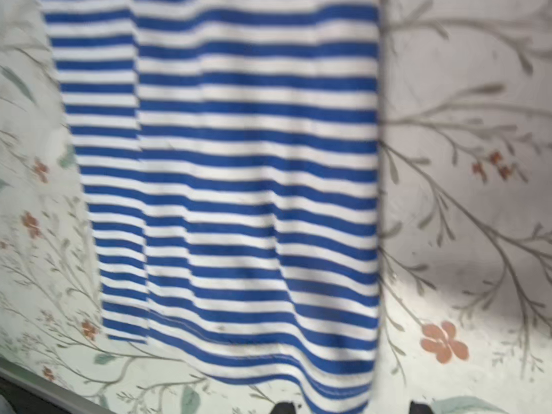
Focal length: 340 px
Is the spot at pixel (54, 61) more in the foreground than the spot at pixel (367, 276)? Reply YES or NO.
NO.
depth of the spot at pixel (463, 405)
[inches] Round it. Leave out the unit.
5
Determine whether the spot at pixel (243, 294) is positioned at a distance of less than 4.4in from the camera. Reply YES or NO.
NO.
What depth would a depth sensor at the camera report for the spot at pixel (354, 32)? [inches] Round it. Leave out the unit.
4
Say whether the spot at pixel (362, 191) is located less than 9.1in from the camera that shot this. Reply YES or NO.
YES.
